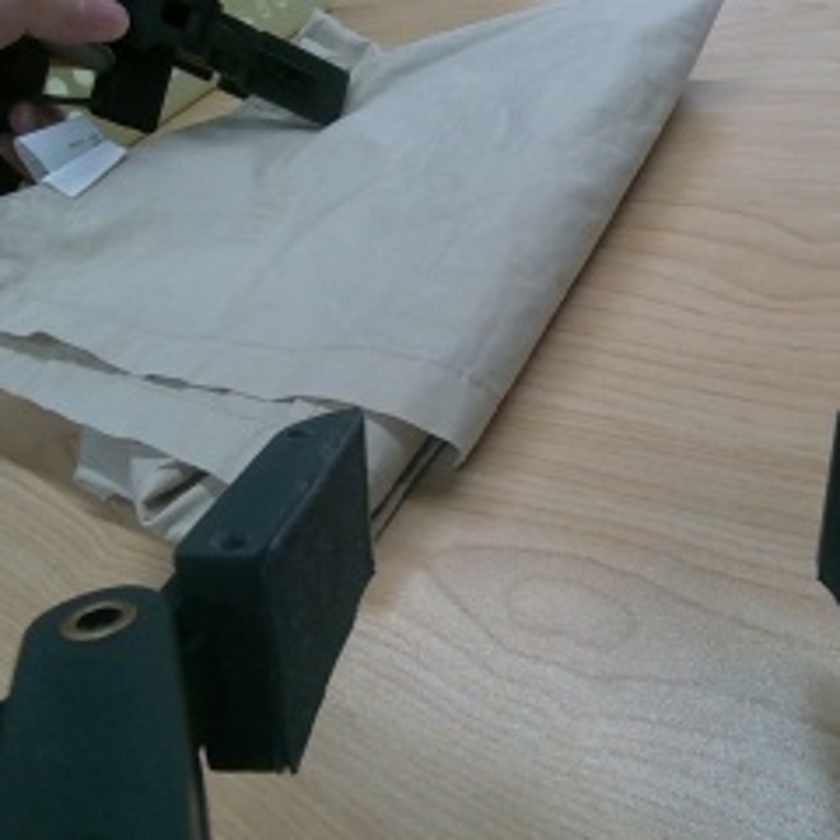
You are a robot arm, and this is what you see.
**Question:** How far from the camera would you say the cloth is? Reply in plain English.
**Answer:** The range from the camera to the cloth is 21 centimeters.

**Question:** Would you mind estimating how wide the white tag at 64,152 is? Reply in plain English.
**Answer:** To fit around the white tag at 64,152, the fingers should spread 3 centimeters.

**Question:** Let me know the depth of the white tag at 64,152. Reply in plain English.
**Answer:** The distance between the lens and the white tag at 64,152 is 26 centimeters.

